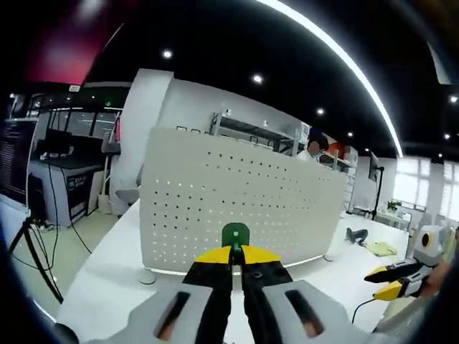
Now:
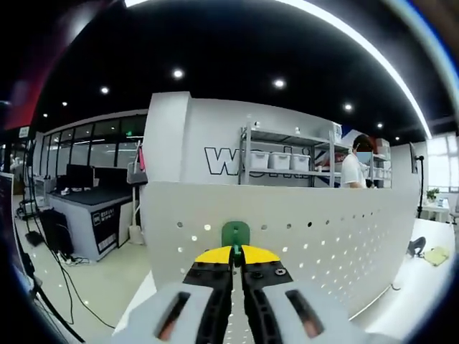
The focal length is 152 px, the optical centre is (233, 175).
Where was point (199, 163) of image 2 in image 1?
hidden
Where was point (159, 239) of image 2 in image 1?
[153, 151]
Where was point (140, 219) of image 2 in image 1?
[109, 189]
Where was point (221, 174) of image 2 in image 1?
hidden
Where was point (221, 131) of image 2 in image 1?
[194, 113]
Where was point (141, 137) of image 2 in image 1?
[120, 110]
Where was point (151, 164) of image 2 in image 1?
[126, 136]
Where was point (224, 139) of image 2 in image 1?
[196, 121]
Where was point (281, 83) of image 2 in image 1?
[260, 79]
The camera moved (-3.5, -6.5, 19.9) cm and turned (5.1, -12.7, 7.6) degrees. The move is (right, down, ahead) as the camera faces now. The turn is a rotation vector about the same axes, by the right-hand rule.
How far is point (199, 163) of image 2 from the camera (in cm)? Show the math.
In image 1: hidden, so can't triangulate
Depth ≈ 251.2 cm
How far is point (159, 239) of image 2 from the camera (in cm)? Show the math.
In image 1: (153, 151)
Lens distortion: too large to triangulate
Depth ≈ 12.1 cm
